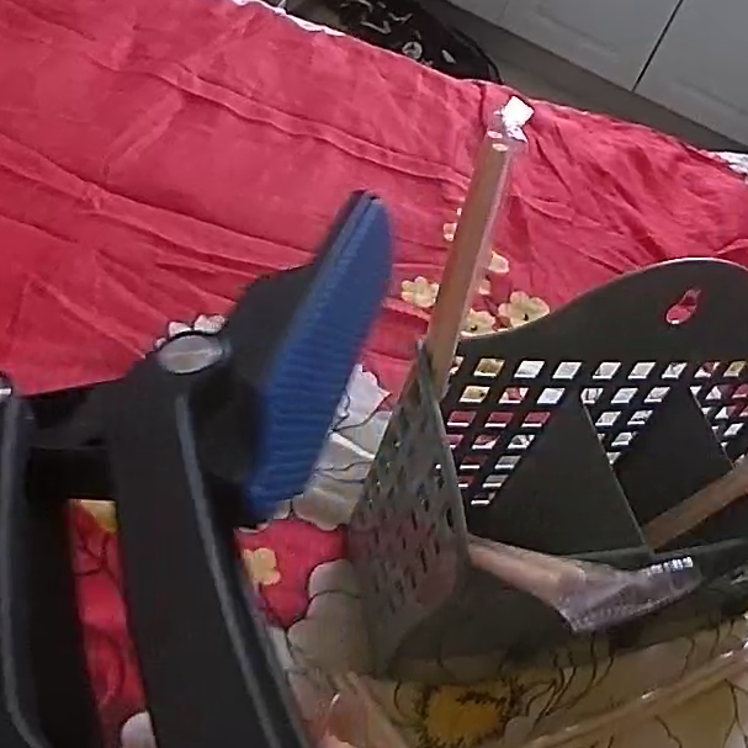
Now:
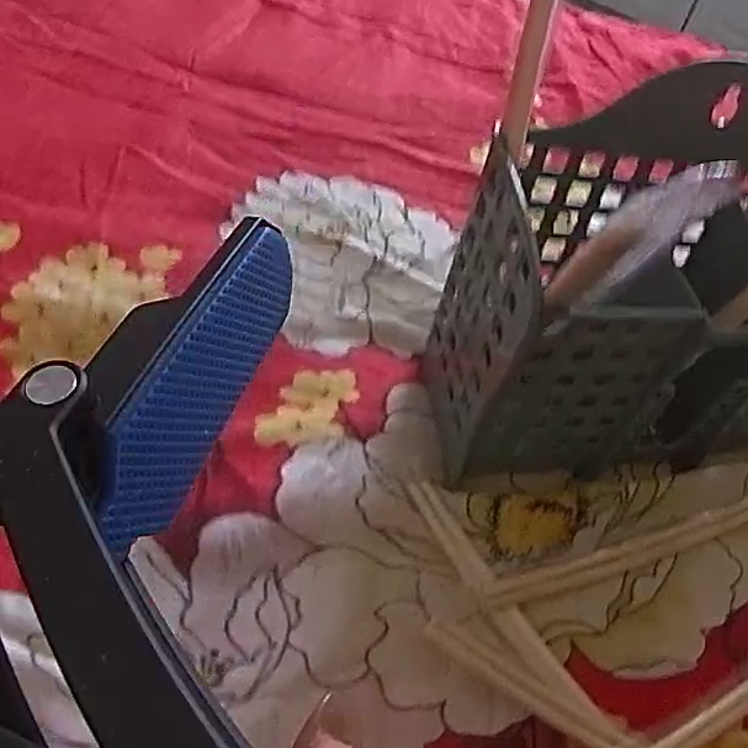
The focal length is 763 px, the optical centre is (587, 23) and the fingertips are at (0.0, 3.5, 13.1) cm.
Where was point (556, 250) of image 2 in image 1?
[486, 450]
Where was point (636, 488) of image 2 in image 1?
[572, 673]
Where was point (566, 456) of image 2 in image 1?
[499, 645]
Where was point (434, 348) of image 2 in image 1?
[361, 522]
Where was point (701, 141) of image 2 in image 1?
[653, 341]
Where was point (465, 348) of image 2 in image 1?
[398, 538]
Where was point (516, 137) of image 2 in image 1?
[444, 353]
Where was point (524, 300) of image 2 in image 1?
[458, 516]
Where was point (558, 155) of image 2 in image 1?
[492, 364]
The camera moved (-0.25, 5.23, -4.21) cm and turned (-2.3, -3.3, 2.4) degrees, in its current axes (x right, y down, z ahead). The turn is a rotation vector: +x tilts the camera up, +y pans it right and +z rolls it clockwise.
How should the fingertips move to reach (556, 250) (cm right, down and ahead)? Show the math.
Same point in image 1: (486, 450)
Lens distortion: too large to triangulate
Depth by eye ≈ 29.4 cm
Right of the camera ≈ -1.2 cm
Down from the camera ≈ 9.0 cm
From the fingertips = (right, down, depth) - fingertips = (-1.2, 9.0, 29.4) - (0.0, 3.5, 13.1) = (-1.2, 5.5, 16.3) cm
Between the fingers? no
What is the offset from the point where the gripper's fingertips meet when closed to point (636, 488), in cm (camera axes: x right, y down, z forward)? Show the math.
Same point in image 1: (572, 673)
Lens distortion: too large to triangulate
Depth by eye ≈ 25.9 cm
Right of the camera ≈ 1.9 cm
Down from the camera ≈ 18.3 cm
From the fingertips = (right, down, depth) - fingertips = (1.9, 18.3, 25.9) - (0.0, 3.5, 13.1) = (1.9, 14.8, 12.8) cm
Between the fingers? no
